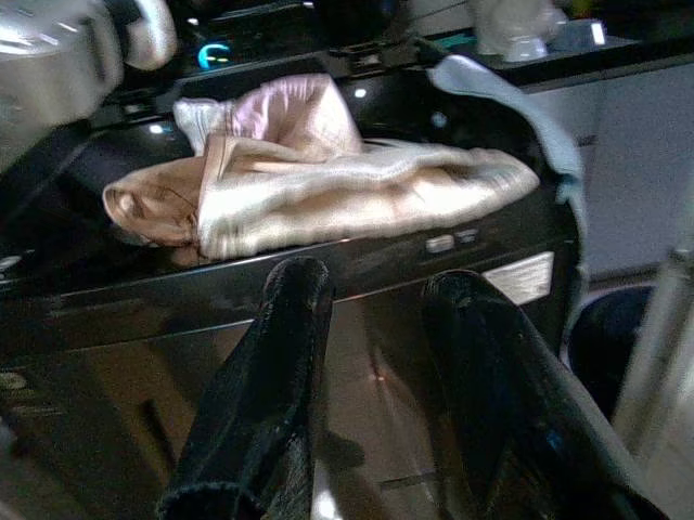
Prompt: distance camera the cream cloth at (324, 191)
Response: 31.0 cm

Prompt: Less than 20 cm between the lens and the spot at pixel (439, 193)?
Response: no

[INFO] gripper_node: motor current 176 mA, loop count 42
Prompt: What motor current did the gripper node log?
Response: 176 mA

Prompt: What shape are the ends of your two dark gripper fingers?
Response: Rounded, blunt tips

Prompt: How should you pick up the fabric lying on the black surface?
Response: Pinch a raised fold gently and lift slowly so it doesn't snag or drag anything along.

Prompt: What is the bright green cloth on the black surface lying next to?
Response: The cloth there isn't green; it's cream, tan and pinkish.

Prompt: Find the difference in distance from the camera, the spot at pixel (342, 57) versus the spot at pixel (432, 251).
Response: 25.3 cm

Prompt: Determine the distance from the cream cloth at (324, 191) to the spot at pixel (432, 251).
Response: 9.0 cm

